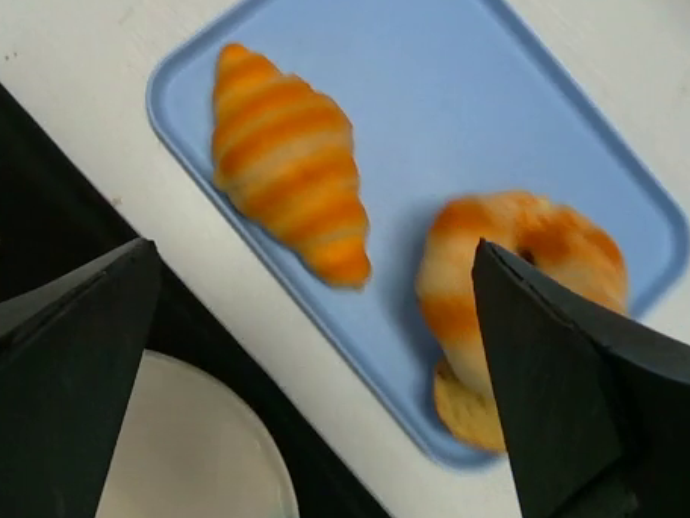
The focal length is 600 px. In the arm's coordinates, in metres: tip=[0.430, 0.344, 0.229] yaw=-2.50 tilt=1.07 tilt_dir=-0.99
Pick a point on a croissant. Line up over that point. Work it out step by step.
Croissant: at (289, 162)
Where the gripper would land: (286, 279)
Offset right in the picture ≈ -0.002 m
Offset up in the picture ≈ 0.059 m
Picture right, in the arm's axes = (cos(yaw), sin(yaw)) = (cos(-2.50), sin(-2.50)) = (-0.801, -0.598)
Picture up, in the arm's axes = (-sin(yaw), cos(yaw)) = (0.598, -0.801)
Move = offset right * picture right + offset up * picture up = -0.002 * (-0.801, -0.598) + 0.059 * (0.598, -0.801) = (0.037, -0.046) m
Target = tip + move = (0.430, 0.344) + (0.037, -0.046) = (0.467, 0.298) m
Length of the move = sqrt(0.037^2 + (-0.046)^2) = 0.059 m
Lined up before moving (within 0.02 m)? 0.059 >= 0.02, so no
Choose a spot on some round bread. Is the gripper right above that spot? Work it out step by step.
Round bread: at (562, 237)
Where the gripper would land: (286, 279)
Offset right in the picture ≈ 0.142 m
Offset up in the picture ≈ 0.023 m
Picture right, in the arm's axes = (cos(yaw), sin(yaw)) = (cos(-2.50), sin(-2.50)) = (-0.801, -0.598)
Picture up, in the arm's axes = (-sin(yaw), cos(yaw)) = (0.598, -0.801)
Move = offset right * picture right + offset up * picture up = 0.142 * (-0.801, -0.598) + 0.023 * (0.598, -0.801) = (-0.100, -0.103) m
Target = tip + move = (0.430, 0.344) + (-0.100, -0.103) = (0.330, 0.241) m
Length of the move = sqrt((-0.100)^2 + (-0.103)^2) = 0.144 m
Lined up (within 0.02 m)? 0.144 >= 0.02, so no
